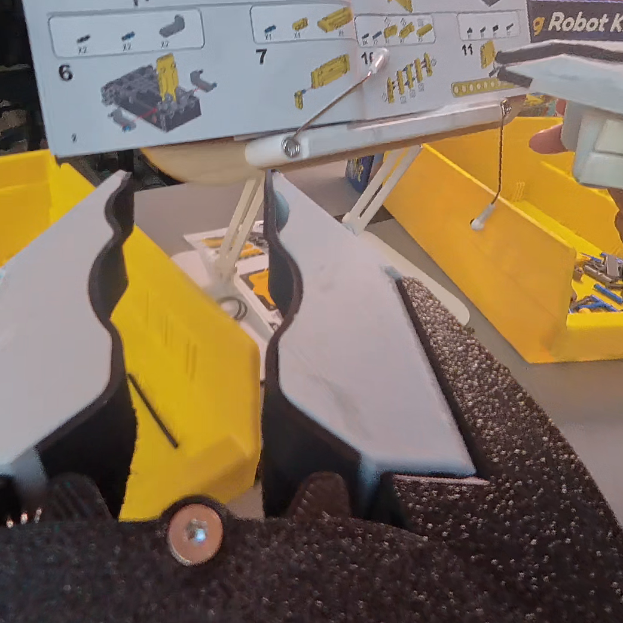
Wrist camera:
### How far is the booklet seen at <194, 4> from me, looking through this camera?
Roughly 20.1cm from the viewpoint.

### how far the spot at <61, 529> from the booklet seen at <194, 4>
It's about 22.7cm.

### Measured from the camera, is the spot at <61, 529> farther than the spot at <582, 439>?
no

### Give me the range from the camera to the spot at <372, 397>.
I'd say 7.9cm.

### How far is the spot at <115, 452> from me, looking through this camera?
Its depth is about 7.4cm.

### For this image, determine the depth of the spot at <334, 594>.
The spot at <334, 594> sits about 5.5cm away.

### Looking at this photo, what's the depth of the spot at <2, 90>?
I'd estimate 171.8cm.

